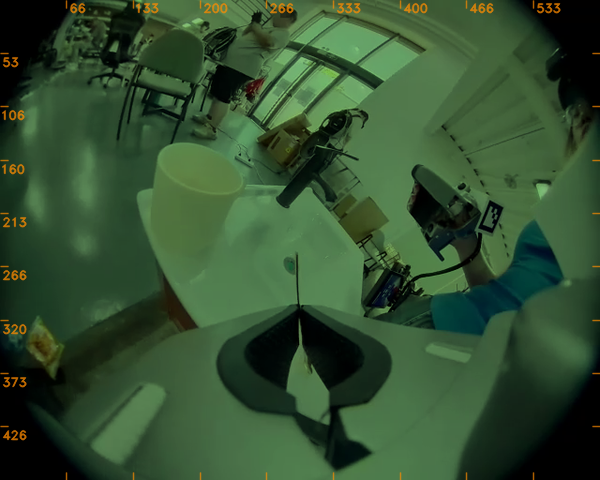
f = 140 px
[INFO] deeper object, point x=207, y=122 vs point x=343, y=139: Point x=343, y=139.
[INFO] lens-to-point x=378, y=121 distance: 1.98 meters.
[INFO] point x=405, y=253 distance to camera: 2.51 meters.
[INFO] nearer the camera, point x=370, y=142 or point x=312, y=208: Point x=312, y=208.
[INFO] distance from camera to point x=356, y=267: 0.48 meters.
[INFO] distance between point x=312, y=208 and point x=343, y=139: 1.78 meters.
